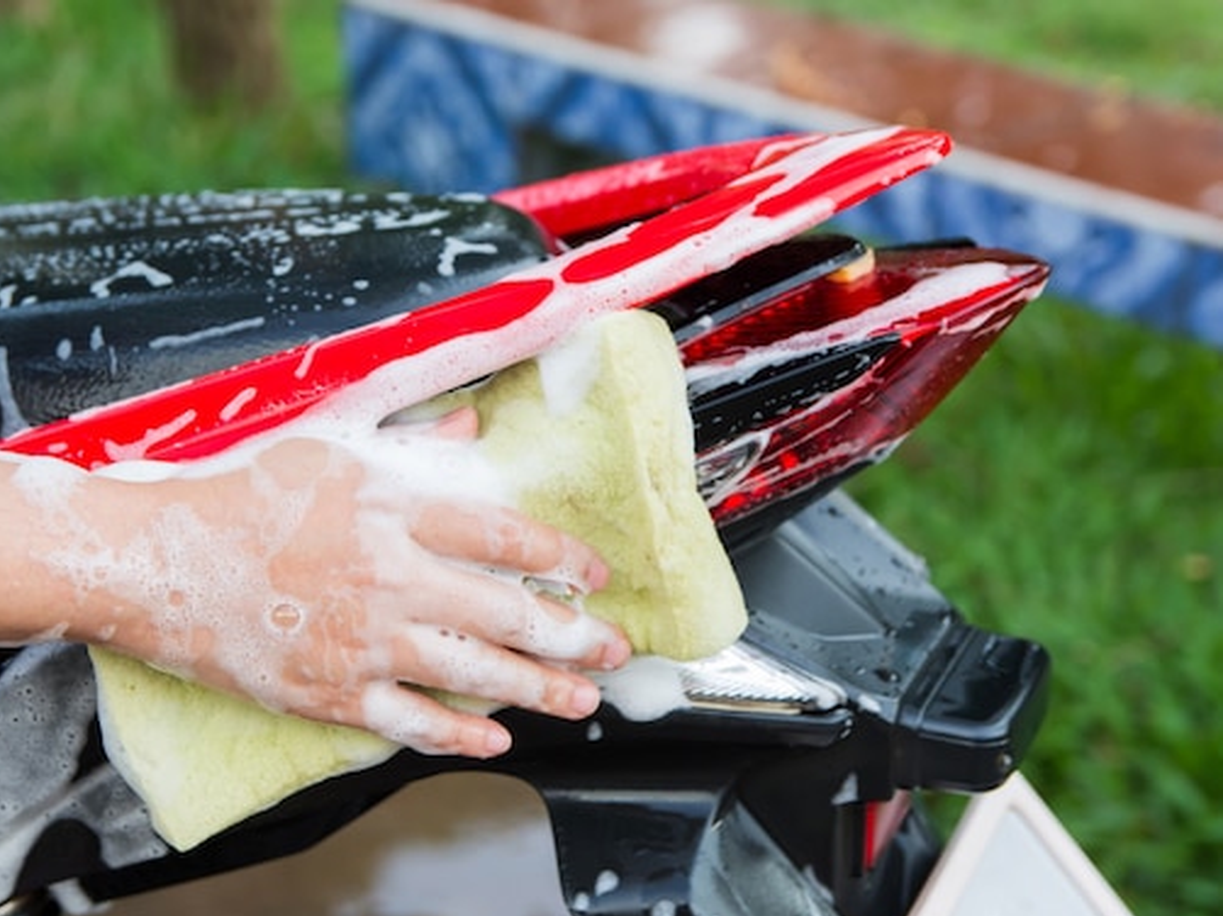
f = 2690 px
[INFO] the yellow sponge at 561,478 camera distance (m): 0.759
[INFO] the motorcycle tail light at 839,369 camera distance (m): 0.795
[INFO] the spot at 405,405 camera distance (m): 0.768
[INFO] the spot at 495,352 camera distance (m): 0.764
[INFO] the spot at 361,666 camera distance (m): 0.756
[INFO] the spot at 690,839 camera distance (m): 0.831
